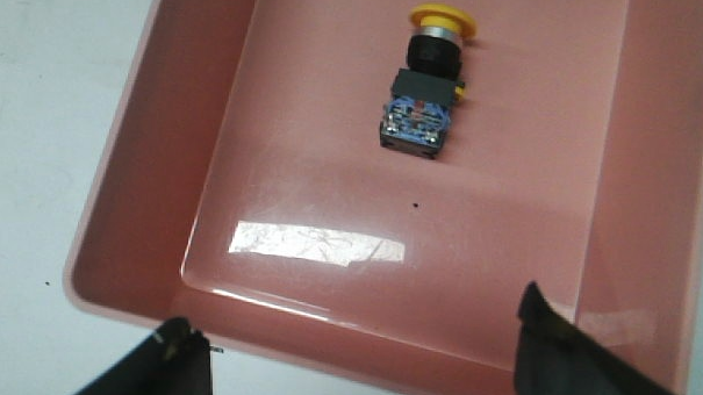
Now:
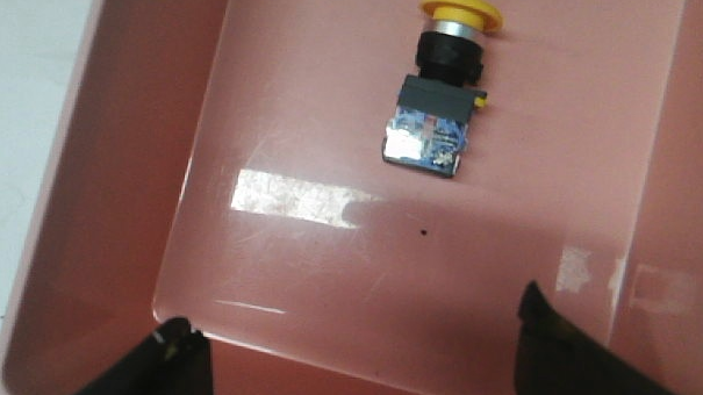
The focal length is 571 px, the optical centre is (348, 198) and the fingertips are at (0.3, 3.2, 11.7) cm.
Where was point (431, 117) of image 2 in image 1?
[419, 101]
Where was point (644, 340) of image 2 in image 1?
[605, 291]
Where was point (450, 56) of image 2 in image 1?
[435, 54]
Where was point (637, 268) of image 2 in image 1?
[598, 237]
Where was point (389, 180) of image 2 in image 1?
[385, 161]
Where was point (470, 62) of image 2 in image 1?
[451, 59]
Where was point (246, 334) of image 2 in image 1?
[261, 293]
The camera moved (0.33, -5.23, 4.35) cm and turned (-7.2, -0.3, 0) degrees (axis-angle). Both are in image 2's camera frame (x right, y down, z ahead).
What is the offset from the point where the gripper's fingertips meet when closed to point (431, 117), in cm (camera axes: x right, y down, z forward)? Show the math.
Same point in image 1: (419, 101)
Lens distortion: small
With the camera's turn undone = (419, 101) rotated by (7.2, 0.3, 0) degrees = (424, 25)
Shift in y = 25 - 117 = -92 px
Pixels from centre = 25 - 198 = -173 px
Depth = (focal length * move down - pixels from centre * move ahead) / shift = (571 * (-5.23) - (-173) * 4.35) / (-92) = (-2986.33 - (-752.55)) / (-92) = -2233.78 / (-92) = 24.3 cm
Right of the camera = (x - centre x) * depth / focal length = (431 - 348) * 24.3 / 571 = 3.5 cm
Down from the camera = (y - centre y) * depth / focal length = (117 - 198) * 24.3 / 571 = -3.4 cm
Offset = (right, down, depth) - fingertips = (3.5, -3.4, 24.3) - (0.3, 3.2, 11.7) = (3.2, -6.6, 12.6) cm
Would closing now pinch that exact spot? no
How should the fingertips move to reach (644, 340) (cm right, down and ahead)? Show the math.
Same point in image 1: (605, 291)
Lens distortion: small
With the camera's turn undone = (605, 291) rotated by (7.2, 0.3, 0) degrees = (605, 219)
Shift in y = 219 - 340 = -121 px
Pixels from centre = 219 - 198 = 21 px
Depth = (focal length * move down - pixels from centre * move ahead) / shift = (571 * (-5.23) - 21 * 4.35) / (-121) = (-2986.33 - 91.35) / (-121) = -3077.68 / (-121) = 25.4 cm
Right of the camera = (x - centre x) * depth / focal length = (644 - 348) * 25.4 / 571 = 13.2 cm
Down from the camera = (y - centre y) * depth / focal length = (340 - 198) * 25.4 / 571 = 6.3 cm
Offset = (right, down, depth) - fingertips = (13.2, 6.3, 25.4) - (0.3, 3.2, 11.7) = (12.9, 3.1, 13.7) cm
Would closing now pinch that exact spot? no
